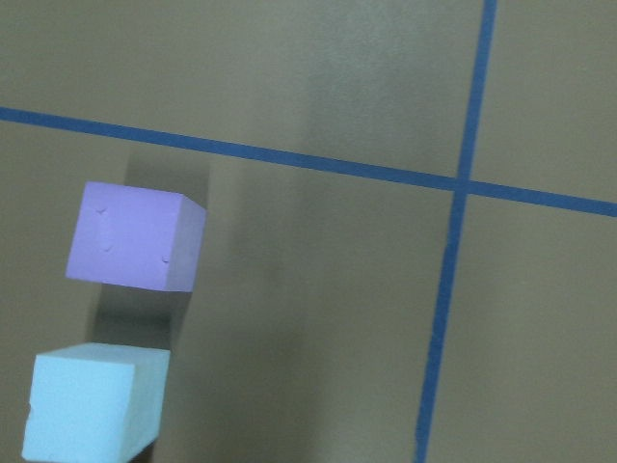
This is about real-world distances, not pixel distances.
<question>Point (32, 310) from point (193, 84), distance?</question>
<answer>The estimated distance from point (193, 84) to point (32, 310) is 211 mm.</answer>
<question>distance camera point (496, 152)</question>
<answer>The camera is separated from point (496, 152) by 339 mm.</answer>
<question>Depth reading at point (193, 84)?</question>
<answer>From the lens, point (193, 84) is about 352 mm away.</answer>
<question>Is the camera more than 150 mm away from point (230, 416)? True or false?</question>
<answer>true</answer>
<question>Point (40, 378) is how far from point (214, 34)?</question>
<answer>The segment joining point (214, 34) and point (40, 378) has a length of 274 mm.</answer>
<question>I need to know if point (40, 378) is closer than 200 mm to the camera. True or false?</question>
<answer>false</answer>
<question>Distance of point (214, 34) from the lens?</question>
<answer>In camera coordinates, point (214, 34) has a depth of 357 mm.</answer>
